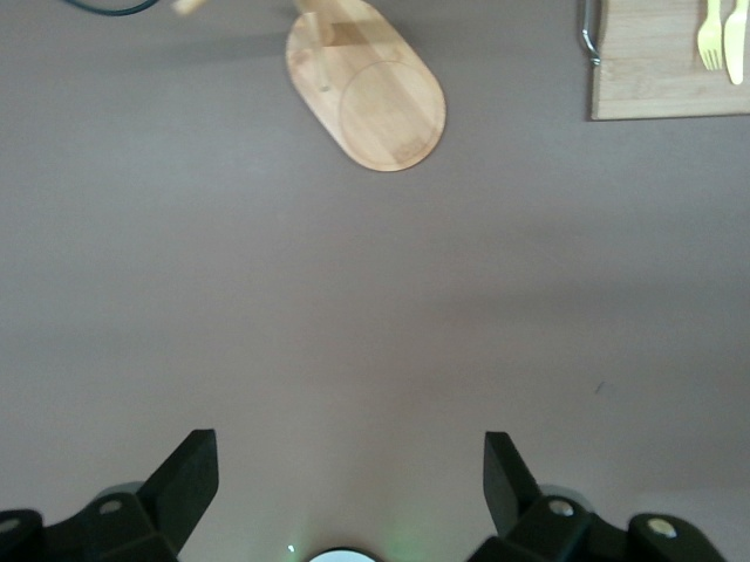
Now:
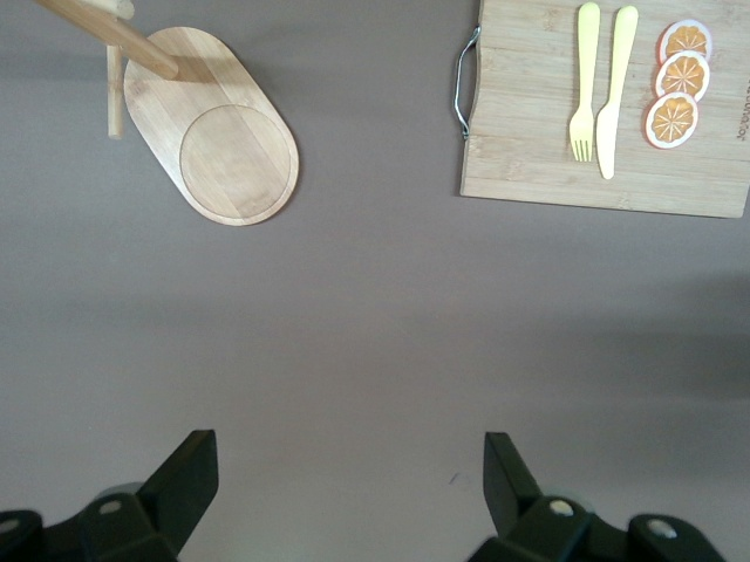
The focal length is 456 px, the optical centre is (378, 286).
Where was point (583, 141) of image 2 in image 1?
[711, 50]
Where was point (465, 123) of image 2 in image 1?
[595, 50]
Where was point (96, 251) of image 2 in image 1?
[269, 209]
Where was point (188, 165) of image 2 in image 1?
[346, 121]
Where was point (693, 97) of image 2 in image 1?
out of view
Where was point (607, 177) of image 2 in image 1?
[736, 82]
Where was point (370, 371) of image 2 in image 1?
[518, 294]
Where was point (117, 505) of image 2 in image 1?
on the gripper
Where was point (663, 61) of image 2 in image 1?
out of view
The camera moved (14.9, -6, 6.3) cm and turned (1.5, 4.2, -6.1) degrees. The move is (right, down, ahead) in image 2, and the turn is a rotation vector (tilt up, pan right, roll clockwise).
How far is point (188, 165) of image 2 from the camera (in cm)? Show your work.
Same point in image 1: (346, 121)
Lens distortion: small
Corrected for the turn = (346, 121) rotated by (-1.5, -4.2, 6.1) degrees = (330, 129)
Disparity in x = 330 - 188 = 142 px
Pixels from centre = 330 - 378 = -48 px
Depth = (focal length * move right - pixels from centre * move ahead) / disparity = (456 * 14.9 - (-48) * 6.3) / 142 = (6794.4 - (-302.4)) / 142 = 7096.8 / 142 = 50.0 cm
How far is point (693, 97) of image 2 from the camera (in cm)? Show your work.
Same point in image 1: out of view, so can't triangulate
Depth ~ 48.7 cm
